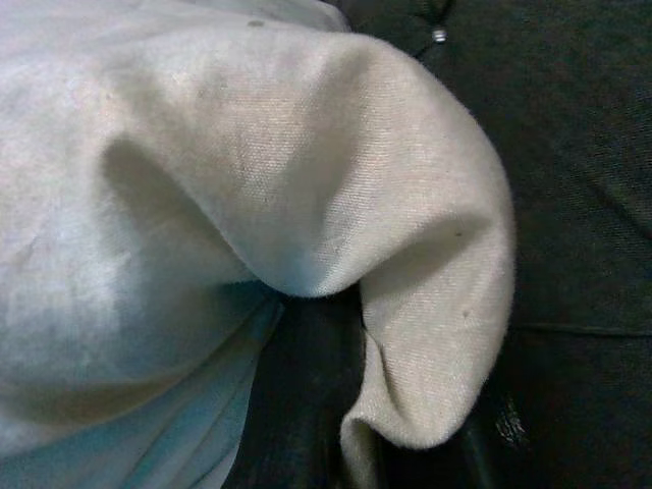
* **camera range to the bunched pillow fabric near [306, 164] (millimetres):** 59
* **the spot at [202, 289] distance from lens (millimetres):** 66
* **the spot at [589, 306] camera range (millimetres):** 185
* **more distant of the spot at [256, 96] / the spot at [537, 20]:** spot at [537, 20]
